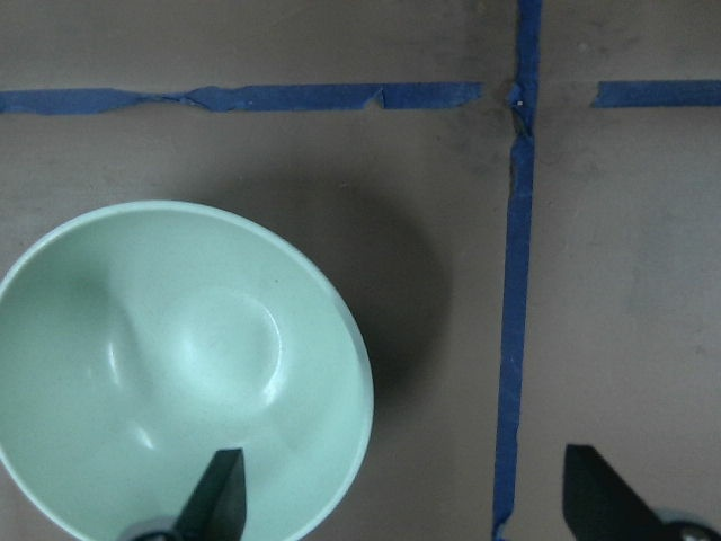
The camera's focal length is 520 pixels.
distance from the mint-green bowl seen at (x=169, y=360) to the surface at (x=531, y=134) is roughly 181 mm
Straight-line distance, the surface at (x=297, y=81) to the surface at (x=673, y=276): 177 mm.
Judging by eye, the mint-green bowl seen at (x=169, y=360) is 229 mm from the camera.
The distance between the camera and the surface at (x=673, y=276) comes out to 222 mm.
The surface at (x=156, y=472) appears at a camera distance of 217 mm.
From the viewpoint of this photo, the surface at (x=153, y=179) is 216 mm away.
